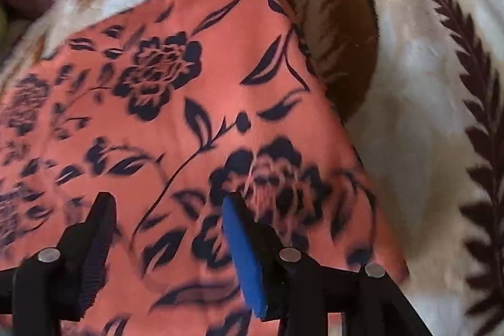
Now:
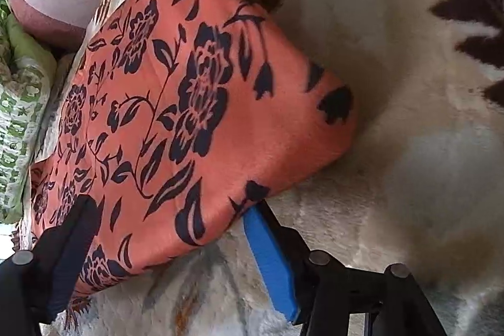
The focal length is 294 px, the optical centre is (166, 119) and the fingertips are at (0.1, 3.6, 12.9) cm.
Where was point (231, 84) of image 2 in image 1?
[314, 236]
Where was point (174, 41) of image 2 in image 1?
[222, 120]
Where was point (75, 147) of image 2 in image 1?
[21, 153]
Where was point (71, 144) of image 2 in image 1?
[14, 145]
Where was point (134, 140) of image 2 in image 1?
[130, 203]
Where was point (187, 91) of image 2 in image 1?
[223, 186]
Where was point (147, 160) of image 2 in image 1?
[152, 239]
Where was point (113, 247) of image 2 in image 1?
[96, 319]
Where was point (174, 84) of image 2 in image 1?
[204, 167]
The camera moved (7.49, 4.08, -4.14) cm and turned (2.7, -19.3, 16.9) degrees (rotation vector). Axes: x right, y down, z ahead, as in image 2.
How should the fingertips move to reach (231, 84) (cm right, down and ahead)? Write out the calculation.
Same point in image 1: (314, 236)
Lens distortion: too large to triangulate
Depth by eye ≈ 11.3 cm
Right of the camera = (x − centre x) × depth / focal length = (231 − 166) × 11.3 / 294 = 2.5 cm
Down from the camera = (y − centre y) × depth / focal length = (84 − 119) × 11.3 / 294 = -1.3 cm
From the fingertips = (right, down, depth) − fingertips = (2.5, -1.3, 11.3) − (0.1, 3.6, 12.9) = (2.4, -4.9, -1.6) cm
Between the fingers? no
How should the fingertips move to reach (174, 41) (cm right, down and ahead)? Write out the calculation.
Same point in image 1: (222, 120)
Lens distortion: small
Without the rotation = (222, 120) rotated by (-2.7, 19.3, -16.9) degrees = (334, 100)
Shift in x = 334 − 174 = 160 px
Pixels from centre = 334 − 166 = 168 px
Depth = (focal length × move right − pixels from centre × move ahead) / shift = (294 × 7.49 − 168 × (-4.14)) / 160 = (2202.06 − (-695.52)) / 160 = 2897.58 / 160 = 18.1 cm
Right of the camera ≈ 0.5 cm
Down from the camera ≈ -5.0 cm
From the fingertips = (right, down, depth) − fingertips = (0.5, -5.0, 18.1) − (0.1, 3.6, 12.9) = (0.4, -8.6, 5.2) cm
Between the fingers? no
